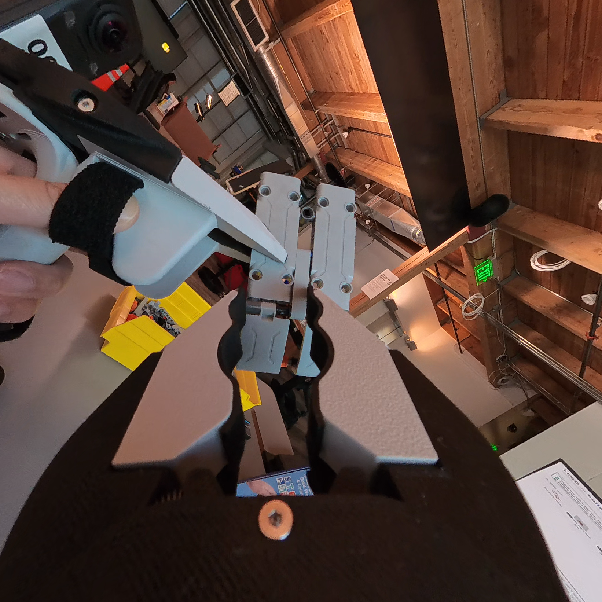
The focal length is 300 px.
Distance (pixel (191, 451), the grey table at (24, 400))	36.4 cm
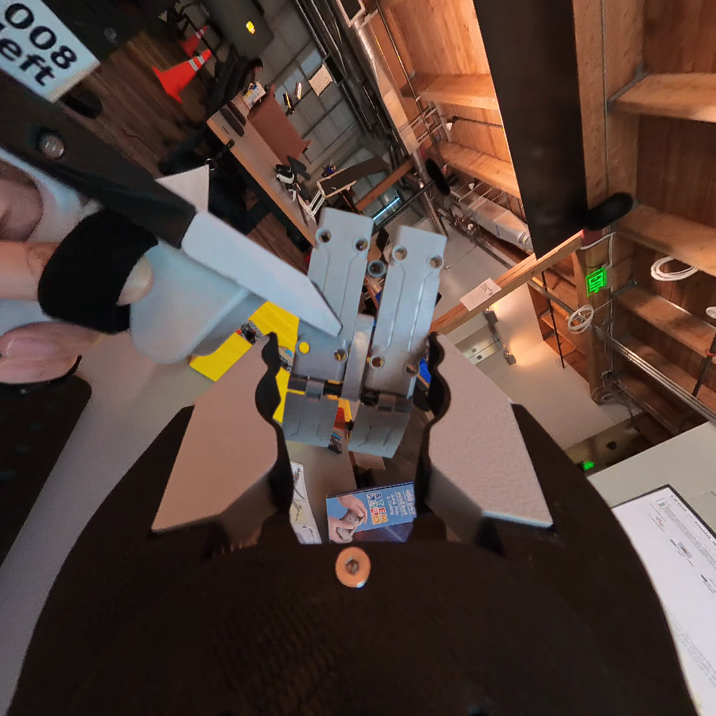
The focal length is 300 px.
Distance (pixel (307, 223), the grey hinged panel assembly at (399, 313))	183.0 cm
